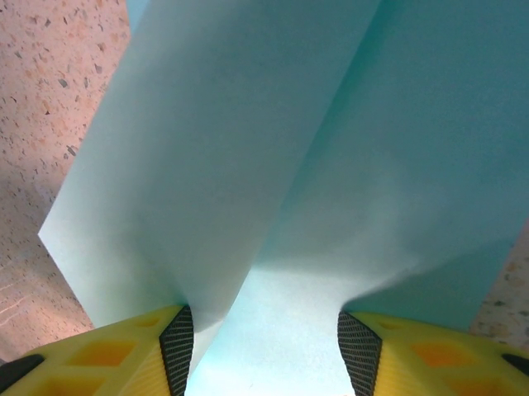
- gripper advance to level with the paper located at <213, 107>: 1.2 cm.
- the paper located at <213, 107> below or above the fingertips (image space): Above.
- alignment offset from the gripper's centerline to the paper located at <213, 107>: 1.4 cm left, 5.8 cm up.
